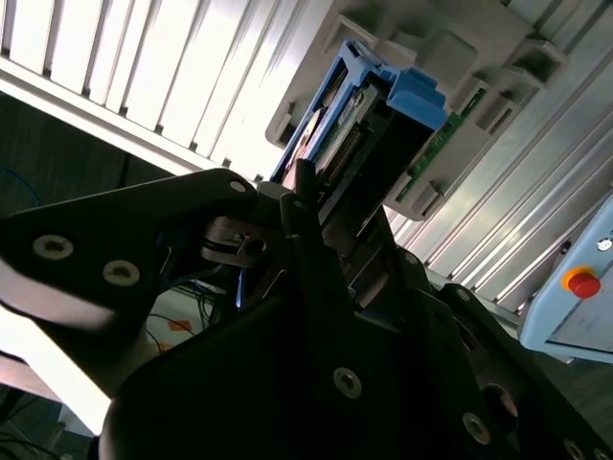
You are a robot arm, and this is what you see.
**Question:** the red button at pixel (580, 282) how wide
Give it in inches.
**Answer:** Approximately 1.2 inches.

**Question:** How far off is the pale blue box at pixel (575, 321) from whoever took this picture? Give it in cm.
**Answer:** Approximately 47.9 centimetres.

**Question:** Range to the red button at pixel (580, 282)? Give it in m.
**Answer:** Approximately 0.423 metres.

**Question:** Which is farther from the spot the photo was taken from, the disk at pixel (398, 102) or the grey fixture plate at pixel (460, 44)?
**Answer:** The grey fixture plate.

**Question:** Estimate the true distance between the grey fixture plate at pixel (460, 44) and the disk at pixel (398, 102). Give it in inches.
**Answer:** Approximately 5.7 inches.

